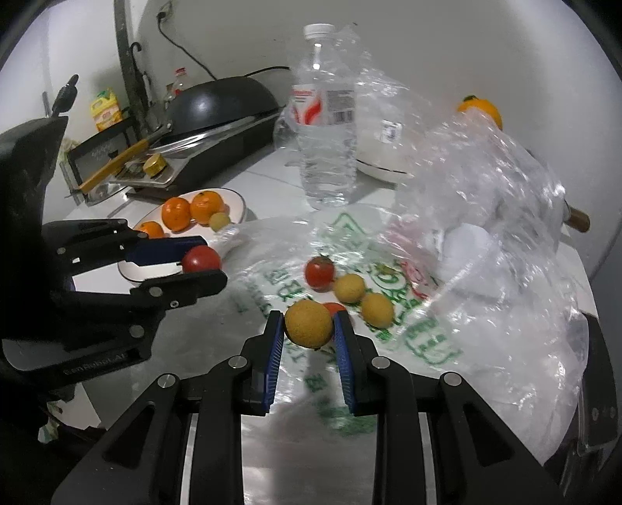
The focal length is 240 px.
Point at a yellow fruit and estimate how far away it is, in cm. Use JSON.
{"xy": [307, 318], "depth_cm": 11.2}
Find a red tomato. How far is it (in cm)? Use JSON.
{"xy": [201, 258], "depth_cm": 14.3}
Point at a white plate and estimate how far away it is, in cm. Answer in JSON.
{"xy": [130, 270], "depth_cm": 22.5}
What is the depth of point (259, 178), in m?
0.39
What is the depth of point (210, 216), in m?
0.28
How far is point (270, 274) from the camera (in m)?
0.22
